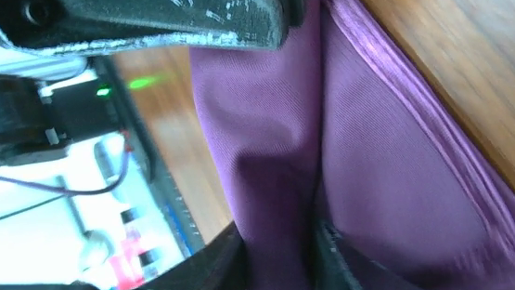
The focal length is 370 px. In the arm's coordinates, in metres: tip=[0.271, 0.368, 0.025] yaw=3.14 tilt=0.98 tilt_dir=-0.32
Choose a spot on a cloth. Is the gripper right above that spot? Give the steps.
Cloth: at (326, 126)
Going straight down, the gripper lands at: (306, 211)
Gap right in the image ≈ 0.012 m
Gap up in the image ≈ 0.045 m
Image right, in the arm's axes = (cos(yaw), sin(yaw)) = (cos(3.14), sin(3.14)) = (-1.000, 0.002)
Image up, in the arm's axes = (-sin(yaw), cos(yaw)) = (-0.002, -1.000)
Move = gap right × image right + gap up × image up = 0.012 × (-1.000, 0.002) + 0.045 × (-0.002, -1.000) = (-0.012, -0.045) m
New position = tip + move = (0.271, 0.368) + (-0.012, -0.045) = (0.259, 0.323) m
Distance to move = √((-0.012)² + (-0.045)²) = 0.047 m
Lined up (within 0.02 m)? 0.047 ≥ 0.02, so no
